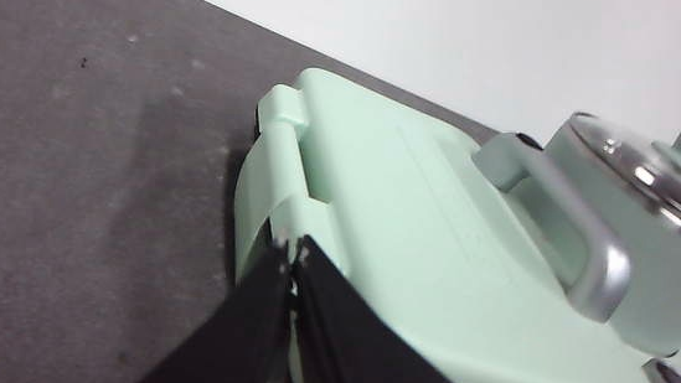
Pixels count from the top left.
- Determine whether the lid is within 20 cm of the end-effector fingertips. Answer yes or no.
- no
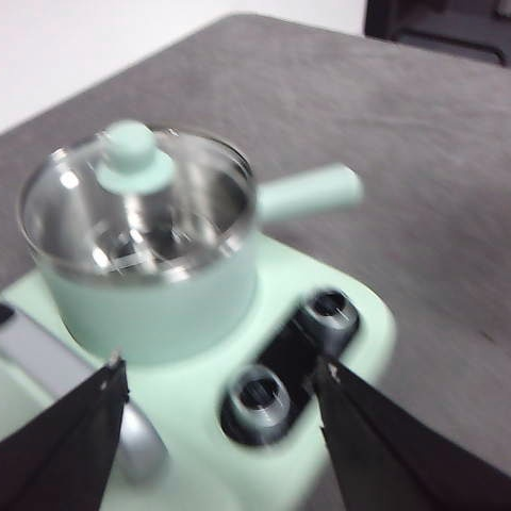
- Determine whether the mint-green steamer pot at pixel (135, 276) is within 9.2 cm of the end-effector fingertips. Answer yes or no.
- no
